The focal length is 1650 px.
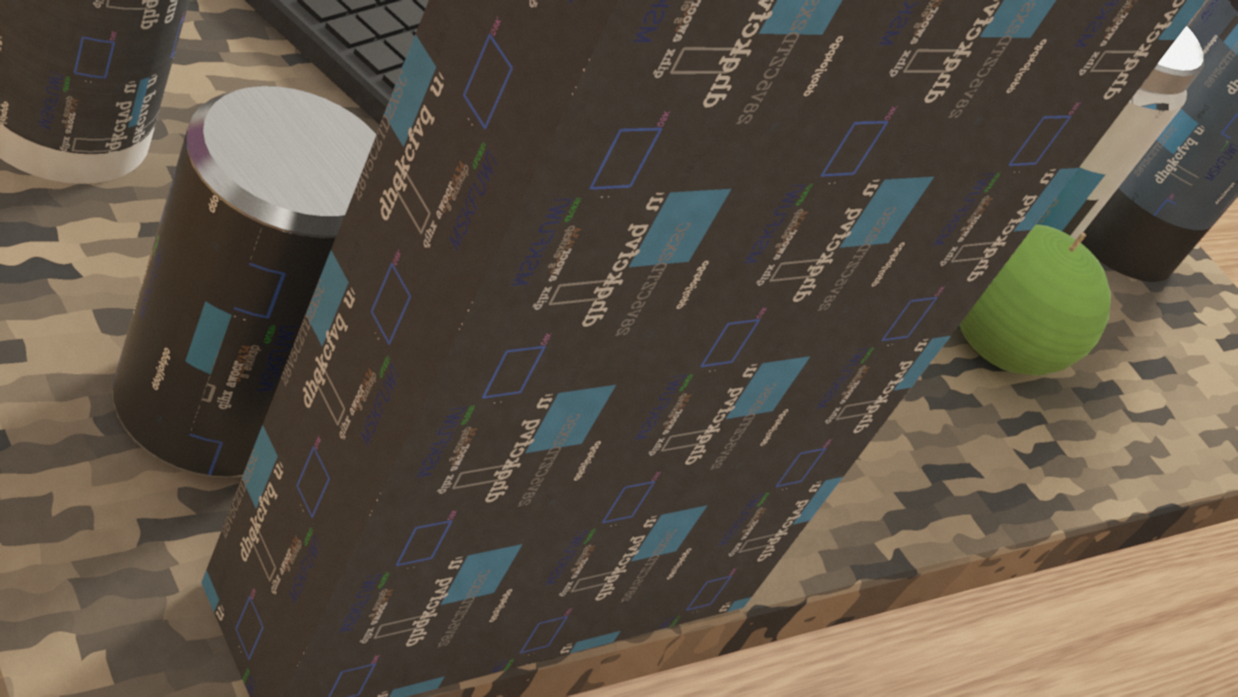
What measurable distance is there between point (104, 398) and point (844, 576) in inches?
11.27

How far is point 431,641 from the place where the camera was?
0.503m

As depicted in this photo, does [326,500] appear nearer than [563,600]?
Yes

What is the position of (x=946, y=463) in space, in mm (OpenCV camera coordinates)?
(143, 50, 720)

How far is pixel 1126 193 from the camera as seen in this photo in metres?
0.873

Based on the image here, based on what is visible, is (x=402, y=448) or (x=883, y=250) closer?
(x=402, y=448)

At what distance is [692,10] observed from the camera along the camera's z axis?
0.335 m

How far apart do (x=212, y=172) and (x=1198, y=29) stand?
1.824 feet

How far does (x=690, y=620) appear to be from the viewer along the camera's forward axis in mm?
594

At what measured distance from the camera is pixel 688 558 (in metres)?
0.550

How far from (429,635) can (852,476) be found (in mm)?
247

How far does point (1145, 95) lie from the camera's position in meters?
0.751

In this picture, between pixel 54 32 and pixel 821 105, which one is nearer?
pixel 821 105

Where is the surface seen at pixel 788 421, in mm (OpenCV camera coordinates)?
(52, 22, 506)

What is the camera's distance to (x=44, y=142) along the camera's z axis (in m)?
0.609

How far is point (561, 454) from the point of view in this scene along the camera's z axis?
452 mm

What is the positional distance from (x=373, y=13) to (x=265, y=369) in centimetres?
28.4
